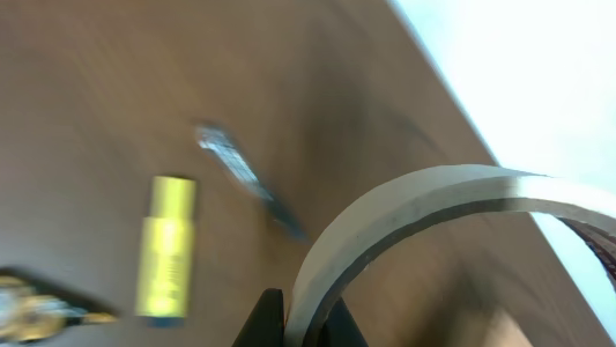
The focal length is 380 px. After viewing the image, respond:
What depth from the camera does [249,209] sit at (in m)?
0.336

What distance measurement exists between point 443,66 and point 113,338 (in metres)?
0.442

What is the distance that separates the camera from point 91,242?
0.924 ft

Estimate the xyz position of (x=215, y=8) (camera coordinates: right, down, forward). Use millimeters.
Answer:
(-89, -157, 355)

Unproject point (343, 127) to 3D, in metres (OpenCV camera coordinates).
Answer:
(0.037, -0.047, 0.392)

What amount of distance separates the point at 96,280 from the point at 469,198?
11.60 inches

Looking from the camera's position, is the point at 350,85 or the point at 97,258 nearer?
the point at 97,258

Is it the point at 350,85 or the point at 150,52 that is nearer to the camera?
the point at 150,52

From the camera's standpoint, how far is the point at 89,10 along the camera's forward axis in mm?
308

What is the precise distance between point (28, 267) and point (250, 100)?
8.72 inches

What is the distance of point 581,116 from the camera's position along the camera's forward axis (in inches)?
15.10

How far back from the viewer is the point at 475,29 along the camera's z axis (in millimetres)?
408

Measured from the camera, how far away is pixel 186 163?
12.61 inches

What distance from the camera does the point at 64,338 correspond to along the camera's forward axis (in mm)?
264

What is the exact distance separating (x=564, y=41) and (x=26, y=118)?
1.539ft

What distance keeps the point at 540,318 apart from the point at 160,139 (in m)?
0.483

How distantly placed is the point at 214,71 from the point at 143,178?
11.7 centimetres

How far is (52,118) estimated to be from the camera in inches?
11.19

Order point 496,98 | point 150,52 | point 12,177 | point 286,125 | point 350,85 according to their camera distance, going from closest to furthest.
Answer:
point 12,177
point 150,52
point 286,125
point 350,85
point 496,98

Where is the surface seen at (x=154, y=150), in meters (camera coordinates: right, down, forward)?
(-0.129, -0.019, 0.311)

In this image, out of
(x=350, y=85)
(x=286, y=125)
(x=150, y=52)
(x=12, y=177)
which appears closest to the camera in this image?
(x=12, y=177)

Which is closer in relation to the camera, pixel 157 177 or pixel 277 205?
pixel 157 177

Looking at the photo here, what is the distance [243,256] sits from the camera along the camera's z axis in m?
0.327
